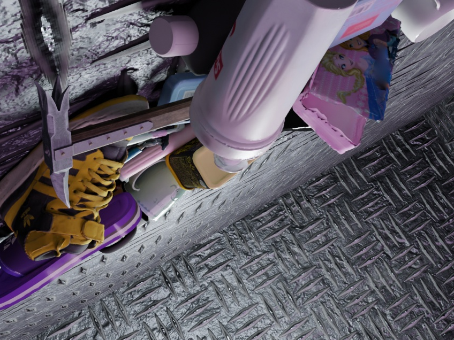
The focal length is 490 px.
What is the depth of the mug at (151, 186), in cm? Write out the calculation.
Edges: (145, 219), (186, 190)
Actual size ≈ 8.4 cm
Size in pixels = √((186 - 145)² + (219 - 190)²) = 50 px
Depth = focal length · actual size / size in pixels = 490 · 8.4 / 50 = 82.3 cm
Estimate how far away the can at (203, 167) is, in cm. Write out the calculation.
Edges: (174, 150), (218, 188)
Actual size ≈ 9.1 cm
Size in pixels = √((218 - 174)² + (188 - 150)²) = 58 px
Depth = focal length · actual size / size in pixels = 490 · 9.1 / 58 = 76.9 cm
